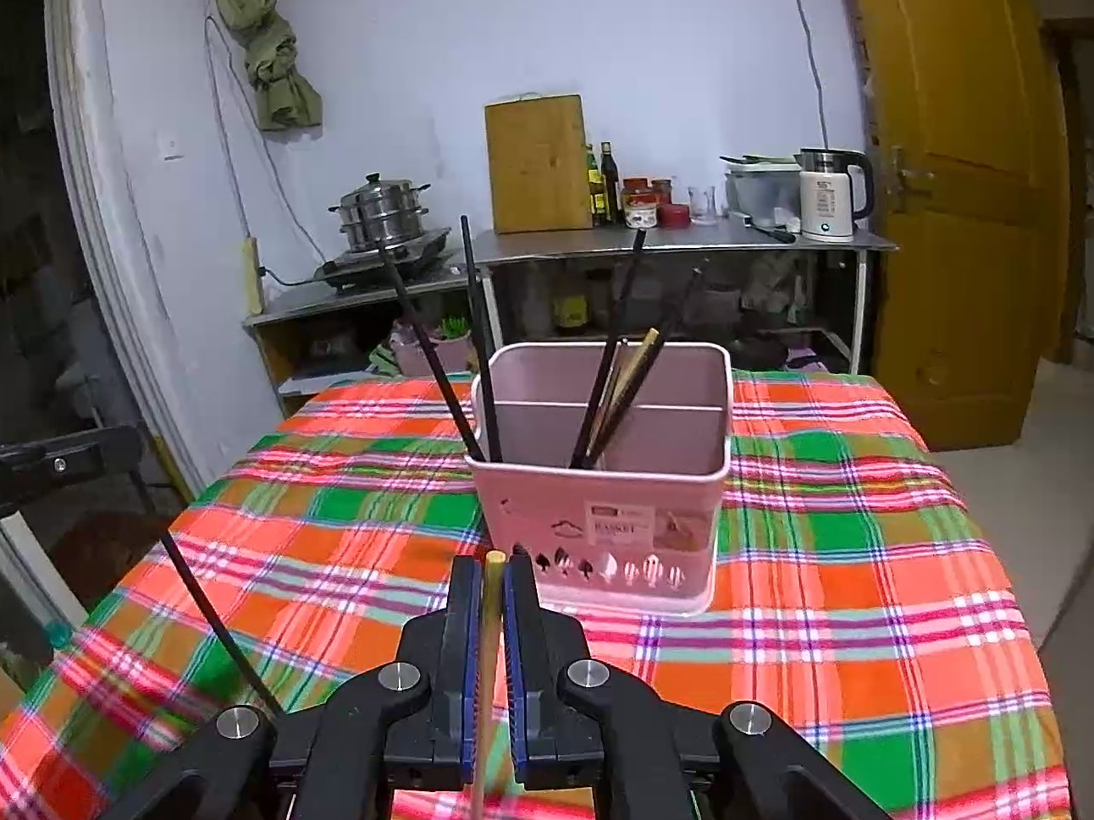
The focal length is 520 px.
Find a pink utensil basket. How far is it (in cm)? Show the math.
Position in the image: (618, 536)
Edges: (468, 464), (724, 481)
Apparent size = √((724 - 468)² + (481 - 464)²) = 257 px
Actual size ≈ 13.7 cm
Depth = focal length · actual size / apparent size = 520 · 13.7 / 257 = 27.7 cm
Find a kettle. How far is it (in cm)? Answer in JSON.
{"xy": [826, 181], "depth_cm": 93.4}
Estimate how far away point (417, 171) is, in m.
1.57
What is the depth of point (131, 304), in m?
1.08
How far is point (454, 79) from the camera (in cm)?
137.5
